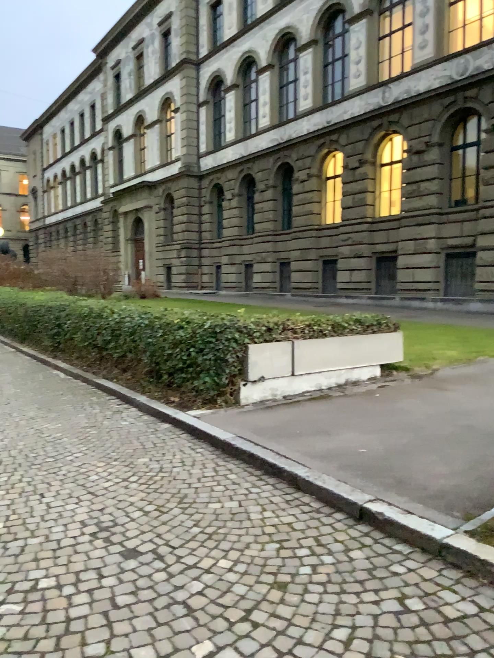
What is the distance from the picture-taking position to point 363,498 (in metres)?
3.55

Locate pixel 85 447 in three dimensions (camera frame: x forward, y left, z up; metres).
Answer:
(4.93, 1.46, -1.14)

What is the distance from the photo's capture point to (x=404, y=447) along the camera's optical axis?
4.48 m

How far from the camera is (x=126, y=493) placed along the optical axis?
390cm

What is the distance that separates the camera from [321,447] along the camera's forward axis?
4578 mm

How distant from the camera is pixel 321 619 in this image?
8.03 ft

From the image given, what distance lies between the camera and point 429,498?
350 cm

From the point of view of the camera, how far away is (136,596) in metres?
2.63

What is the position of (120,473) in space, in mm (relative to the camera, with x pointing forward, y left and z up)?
(4309, 990, -1198)

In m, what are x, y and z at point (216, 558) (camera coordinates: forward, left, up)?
(2.99, 0.16, -1.30)

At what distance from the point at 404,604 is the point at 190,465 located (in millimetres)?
2317

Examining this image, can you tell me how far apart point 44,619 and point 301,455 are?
2.36 m

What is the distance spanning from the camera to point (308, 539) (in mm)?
3189

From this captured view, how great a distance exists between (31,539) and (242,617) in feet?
4.78

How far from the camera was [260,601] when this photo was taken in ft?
8.48
